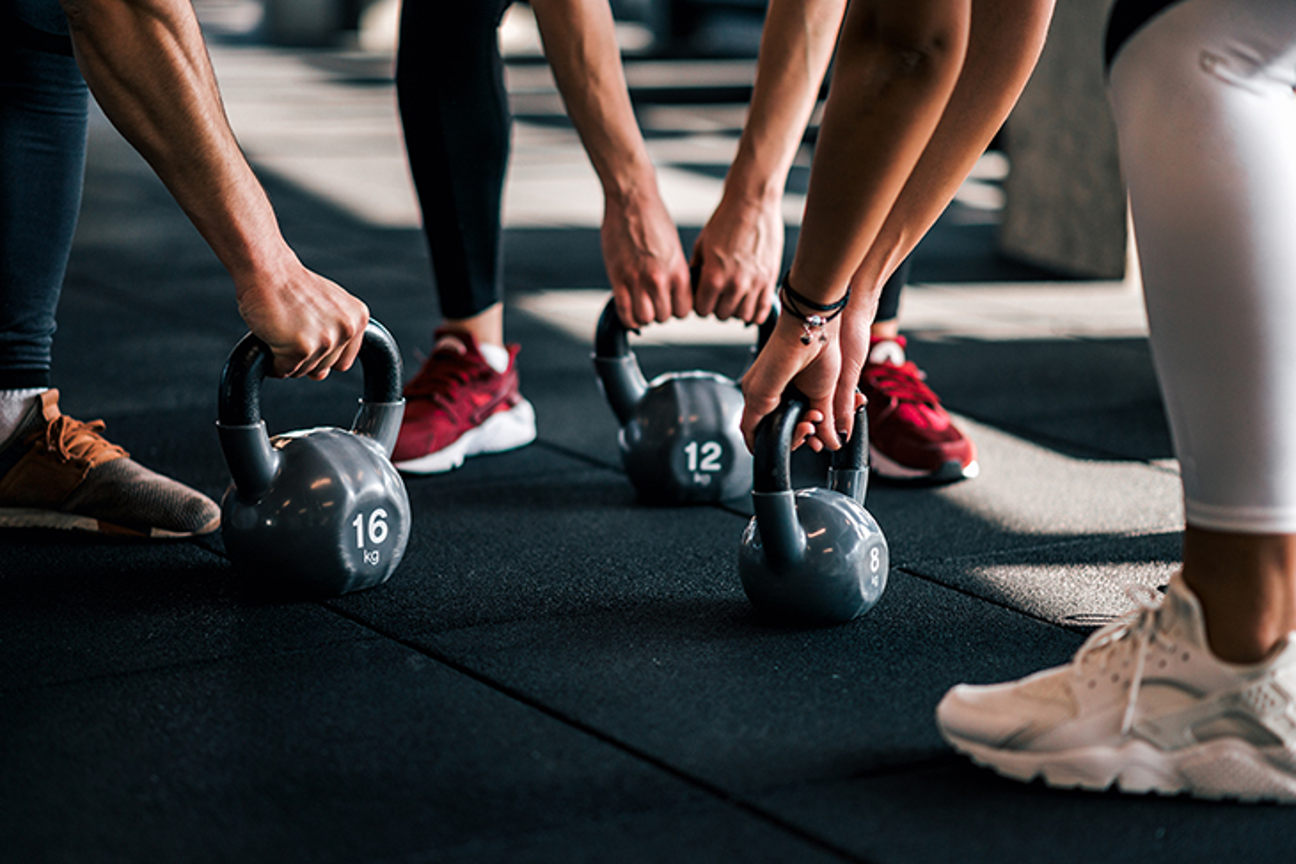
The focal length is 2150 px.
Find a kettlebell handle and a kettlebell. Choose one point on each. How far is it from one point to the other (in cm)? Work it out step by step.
Kettlebell handle: at (251, 423), depth ≈ 206.5 cm
Kettlebell: at (313, 481), depth ≈ 210.6 cm
Gap in the image plane ≈ 7.8 cm
Depth gap = 210.6 - 206.5 = 4.1 cm
Straight-line distance = √(gap in the image plane² + depth gap²) = √(7.8² + 4.1²) = 8.8 cm
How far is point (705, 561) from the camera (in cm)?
231.0
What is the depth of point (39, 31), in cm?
229.7
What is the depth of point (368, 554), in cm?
214.4
